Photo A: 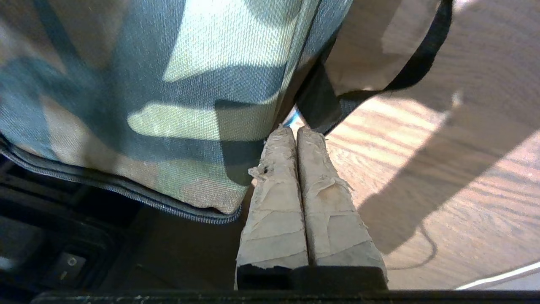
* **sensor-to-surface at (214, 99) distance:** 10.5 centimetres.
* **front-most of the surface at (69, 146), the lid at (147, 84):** The lid at (147, 84).
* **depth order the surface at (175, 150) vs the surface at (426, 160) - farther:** The surface at (426, 160).
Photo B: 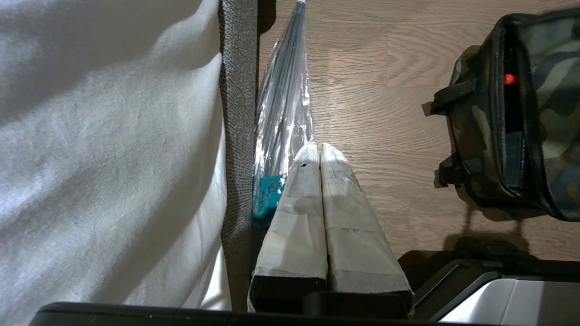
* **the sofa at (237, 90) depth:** 33.9 centimetres.
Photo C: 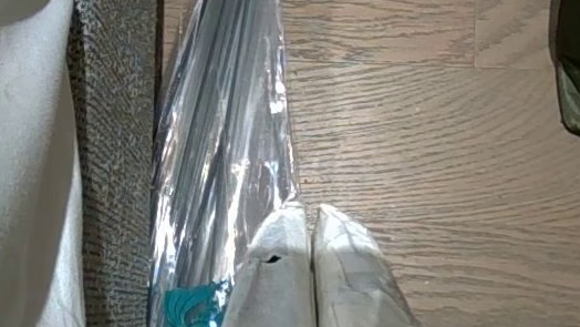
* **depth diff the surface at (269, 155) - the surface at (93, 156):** 27.5 centimetres.
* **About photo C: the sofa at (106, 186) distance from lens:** 33.1 centimetres.
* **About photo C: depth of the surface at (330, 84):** 62.1 centimetres.
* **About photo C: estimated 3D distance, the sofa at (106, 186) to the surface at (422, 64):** 36.8 centimetres.
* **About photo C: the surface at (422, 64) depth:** 62.9 centimetres.
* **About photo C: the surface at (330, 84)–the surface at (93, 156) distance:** 34.4 centimetres.
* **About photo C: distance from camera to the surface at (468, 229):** 60.7 centimetres.
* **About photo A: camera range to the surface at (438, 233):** 45.8 centimetres.
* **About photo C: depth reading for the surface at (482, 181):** 61.5 centimetres.
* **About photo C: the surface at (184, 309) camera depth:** 50.1 centimetres.
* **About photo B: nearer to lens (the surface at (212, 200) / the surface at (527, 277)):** The surface at (212, 200).
